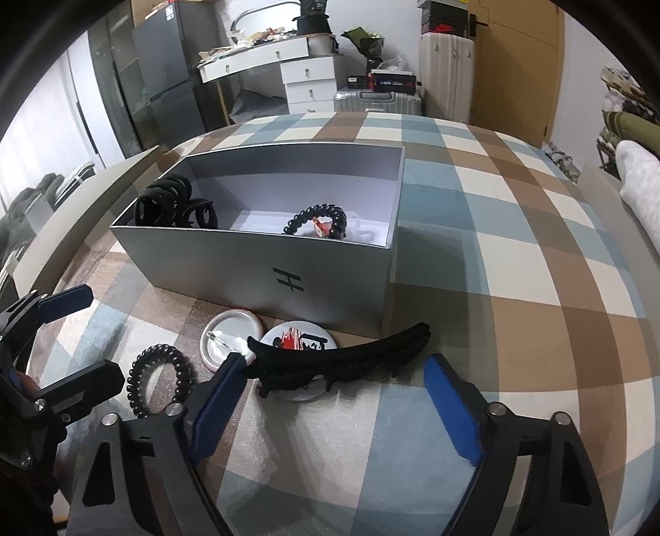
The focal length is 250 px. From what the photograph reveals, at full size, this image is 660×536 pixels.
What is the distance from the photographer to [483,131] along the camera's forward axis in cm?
35.4

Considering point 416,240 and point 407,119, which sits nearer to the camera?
point 416,240

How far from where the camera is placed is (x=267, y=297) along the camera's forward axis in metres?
0.125

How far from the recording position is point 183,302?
0.154m

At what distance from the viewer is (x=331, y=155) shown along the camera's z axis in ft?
0.496

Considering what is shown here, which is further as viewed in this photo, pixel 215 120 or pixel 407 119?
pixel 215 120

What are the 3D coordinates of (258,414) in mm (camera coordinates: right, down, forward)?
(-39, 62, 108)

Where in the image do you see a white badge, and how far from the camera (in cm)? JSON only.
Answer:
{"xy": [231, 334], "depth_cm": 13.4}

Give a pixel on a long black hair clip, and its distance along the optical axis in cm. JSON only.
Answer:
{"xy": [342, 361], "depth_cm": 11.1}

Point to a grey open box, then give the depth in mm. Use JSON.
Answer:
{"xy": [231, 260], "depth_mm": 108}

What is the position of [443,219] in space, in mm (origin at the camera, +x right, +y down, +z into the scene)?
(85, -54, 188)

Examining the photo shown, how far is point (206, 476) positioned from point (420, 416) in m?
0.110

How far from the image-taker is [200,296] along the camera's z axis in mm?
151

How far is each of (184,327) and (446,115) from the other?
162.9 cm

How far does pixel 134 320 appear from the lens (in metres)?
0.147

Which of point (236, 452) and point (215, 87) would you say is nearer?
point (236, 452)

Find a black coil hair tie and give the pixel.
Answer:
(161, 379)

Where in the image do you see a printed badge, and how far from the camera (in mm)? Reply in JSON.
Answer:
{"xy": [299, 342], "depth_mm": 124}

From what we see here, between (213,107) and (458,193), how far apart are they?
2077mm

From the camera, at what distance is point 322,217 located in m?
0.181

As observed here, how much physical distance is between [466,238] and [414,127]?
0.932 ft

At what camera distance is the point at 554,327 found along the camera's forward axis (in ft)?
0.393
